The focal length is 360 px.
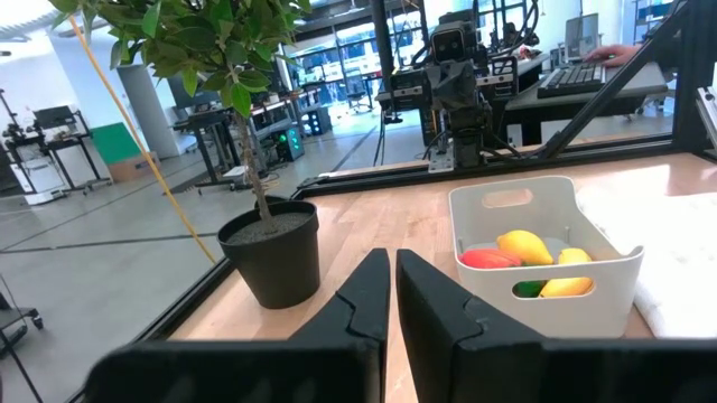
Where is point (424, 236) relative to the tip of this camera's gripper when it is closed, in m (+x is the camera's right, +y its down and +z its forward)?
(0.081, 0.027, 0.420)

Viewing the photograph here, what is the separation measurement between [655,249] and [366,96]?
498.9 centimetres

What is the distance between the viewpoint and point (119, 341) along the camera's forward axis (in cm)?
190.8

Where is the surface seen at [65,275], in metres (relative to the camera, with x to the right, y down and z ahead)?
(-2.388, 0.572, 2.894)

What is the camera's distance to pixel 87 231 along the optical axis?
3.953m

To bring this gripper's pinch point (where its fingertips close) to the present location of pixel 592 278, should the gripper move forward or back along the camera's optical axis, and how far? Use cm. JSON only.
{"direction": "forward", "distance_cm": 16.2}

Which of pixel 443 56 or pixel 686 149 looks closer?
pixel 443 56

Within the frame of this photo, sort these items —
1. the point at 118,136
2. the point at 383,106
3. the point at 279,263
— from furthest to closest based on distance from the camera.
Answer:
1. the point at 118,136
2. the point at 383,106
3. the point at 279,263

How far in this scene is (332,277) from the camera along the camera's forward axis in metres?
0.477

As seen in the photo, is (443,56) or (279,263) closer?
(279,263)

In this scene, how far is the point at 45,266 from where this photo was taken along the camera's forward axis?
10.439 feet

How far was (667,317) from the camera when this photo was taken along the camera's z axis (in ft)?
0.916

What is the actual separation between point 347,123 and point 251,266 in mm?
5111

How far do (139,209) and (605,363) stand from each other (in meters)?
5.109

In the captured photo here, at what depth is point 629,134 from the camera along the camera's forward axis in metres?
0.723

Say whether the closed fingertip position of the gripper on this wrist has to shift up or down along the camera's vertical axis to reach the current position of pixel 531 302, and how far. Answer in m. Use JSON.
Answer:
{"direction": "down", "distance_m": 0.061}

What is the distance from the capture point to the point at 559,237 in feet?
1.446

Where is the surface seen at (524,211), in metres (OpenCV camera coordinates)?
(0.204, 0.007, 0.451)

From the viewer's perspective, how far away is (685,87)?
58.9 cm

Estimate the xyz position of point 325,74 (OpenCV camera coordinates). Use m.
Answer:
(-0.504, -1.827, 5.060)

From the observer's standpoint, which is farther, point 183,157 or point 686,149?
point 183,157

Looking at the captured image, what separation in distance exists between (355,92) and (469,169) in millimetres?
4619

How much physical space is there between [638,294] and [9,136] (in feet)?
22.779

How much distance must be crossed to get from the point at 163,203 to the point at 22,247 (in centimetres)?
141.6

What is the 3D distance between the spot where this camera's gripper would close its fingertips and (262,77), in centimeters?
30.5

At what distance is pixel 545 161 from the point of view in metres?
0.676

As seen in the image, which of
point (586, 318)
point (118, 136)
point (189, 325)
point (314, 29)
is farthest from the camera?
point (118, 136)
